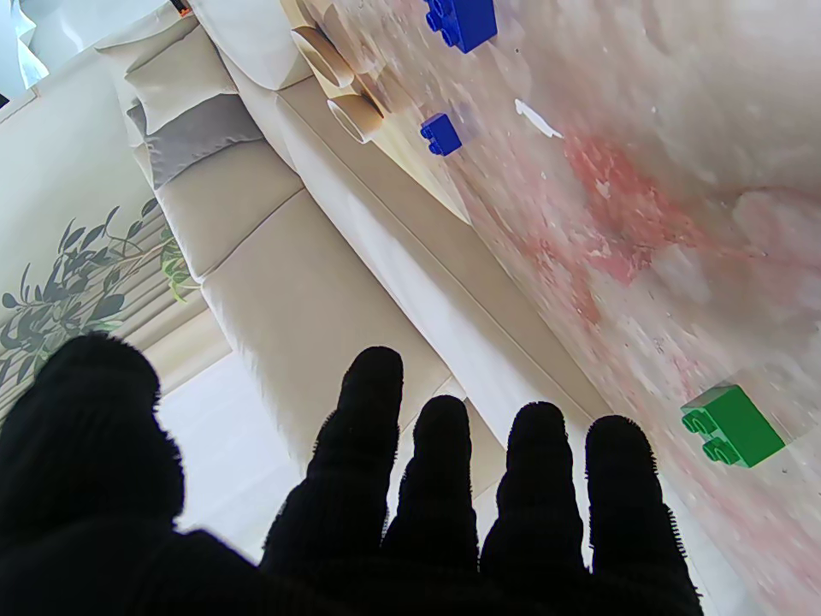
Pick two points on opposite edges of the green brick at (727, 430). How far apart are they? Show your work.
Physical span ≈ 3.3 cm
Endpoints: (702, 449), (757, 408)
Apparent span = √((757 - 702)² + (449 - 408)²) = 69 px
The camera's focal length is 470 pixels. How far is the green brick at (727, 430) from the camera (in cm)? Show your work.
Depth = focal length · physical span / apparent span = 470 · 3.3 / 69 = 22.5 cm
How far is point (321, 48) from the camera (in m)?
0.771
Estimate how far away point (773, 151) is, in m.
0.123
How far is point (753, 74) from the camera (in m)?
0.115
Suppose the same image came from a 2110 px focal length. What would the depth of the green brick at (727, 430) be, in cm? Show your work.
Depth = focal length · physical span / apparent span = 2110 · 3.3 / 69 = 100.9 cm
